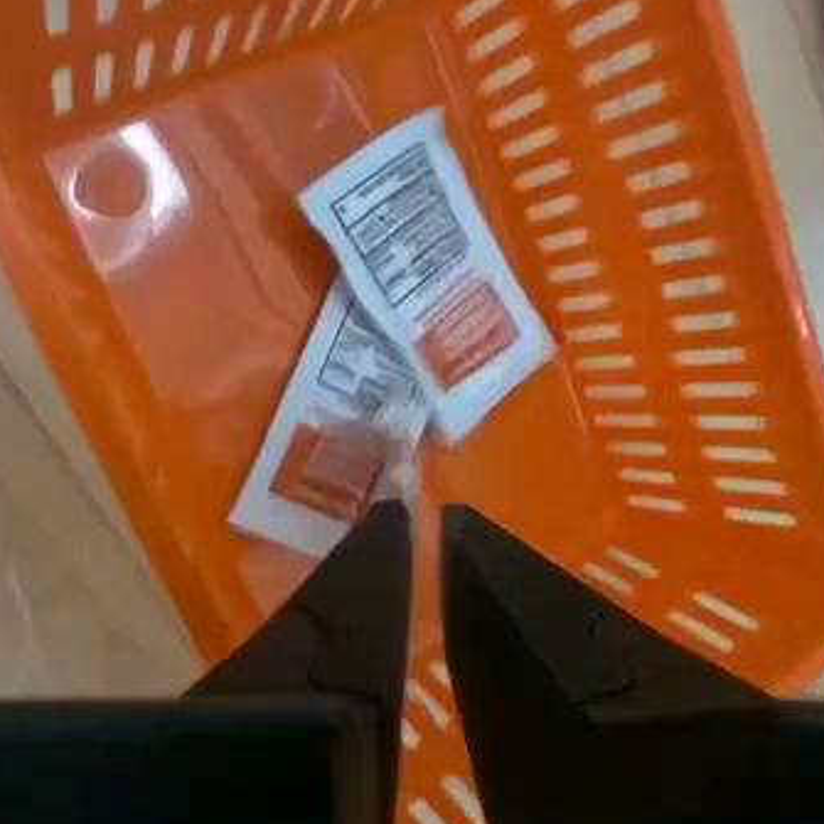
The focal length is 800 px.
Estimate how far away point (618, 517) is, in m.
0.19
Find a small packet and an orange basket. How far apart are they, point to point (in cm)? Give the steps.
Small packet: at (311, 488), depth ≈ 15.9 cm
Orange basket: at (153, 84), depth ≈ 13.7 cm
Offset in the image plane ≈ 7.7 cm
Depth offset = 15.9 - 13.7 = 2.2 cm
Total distance = √(offset in the image plane² + depth offset²) = √(7.7² + 2.2²) = 8.0 cm
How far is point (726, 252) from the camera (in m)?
0.14
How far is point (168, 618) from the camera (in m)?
0.15
